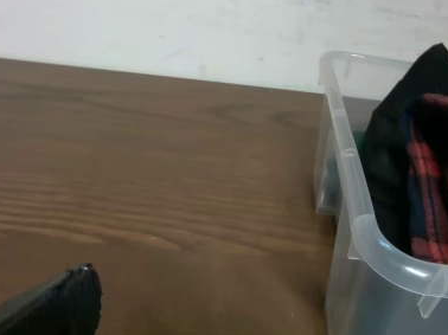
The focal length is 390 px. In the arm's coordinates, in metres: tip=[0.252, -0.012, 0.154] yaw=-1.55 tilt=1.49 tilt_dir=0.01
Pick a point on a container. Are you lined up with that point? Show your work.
Container: at (395, 304)
Spot straight below the gripper: below the image
Error right in the image ≈ 0.067 m
Error up in the image ≈ 0.048 m
Image right, in the arm's axes = (cos(yaw), sin(yaw)) = (cos(-1.55), sin(-1.55)) = (0.021, -1.000)
Image up, in the arm's axes = (-sin(yaw), cos(yaw)) = (1.000, 0.021)
Move = error right * image right + error up * image up = 0.067 * (0.021, -1.000) + 0.048 * (1.000, 0.021) = (0.049, -0.066) m
Goal = tip + move = (0.252, -0.012) + (0.049, -0.066) = (0.301, -0.078) m
Distance to move = sqrt(0.049^2 + (-0.066)^2) = 0.082 m
Lined up (within 0.02 m)? 0.082 >= 0.02, so no
